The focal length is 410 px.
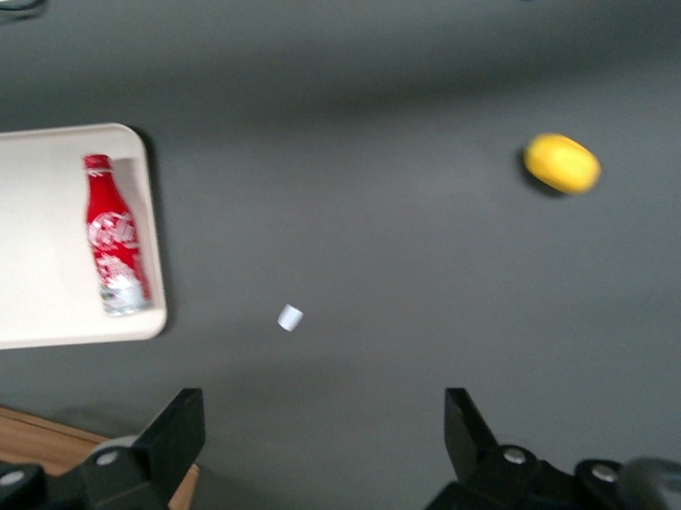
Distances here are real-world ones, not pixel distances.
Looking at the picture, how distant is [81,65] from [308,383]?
0.488m

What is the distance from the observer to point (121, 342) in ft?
1.740

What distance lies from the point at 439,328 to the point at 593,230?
228mm

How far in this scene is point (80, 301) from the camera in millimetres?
526

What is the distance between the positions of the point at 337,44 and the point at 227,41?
0.442ft

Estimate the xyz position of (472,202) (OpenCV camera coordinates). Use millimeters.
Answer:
(158, -66, 508)

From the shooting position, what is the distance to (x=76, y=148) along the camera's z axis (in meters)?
0.509

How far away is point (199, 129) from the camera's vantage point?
1.659 feet

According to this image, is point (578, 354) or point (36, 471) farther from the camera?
point (578, 354)

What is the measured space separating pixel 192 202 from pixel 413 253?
28.5cm

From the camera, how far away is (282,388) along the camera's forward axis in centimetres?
53.1

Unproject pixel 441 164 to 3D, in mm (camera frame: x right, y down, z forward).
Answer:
(118, -113, 504)

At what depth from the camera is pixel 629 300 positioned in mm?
515

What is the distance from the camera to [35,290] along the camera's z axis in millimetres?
525

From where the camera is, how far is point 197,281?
1.713 ft

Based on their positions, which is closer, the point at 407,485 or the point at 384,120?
the point at 384,120
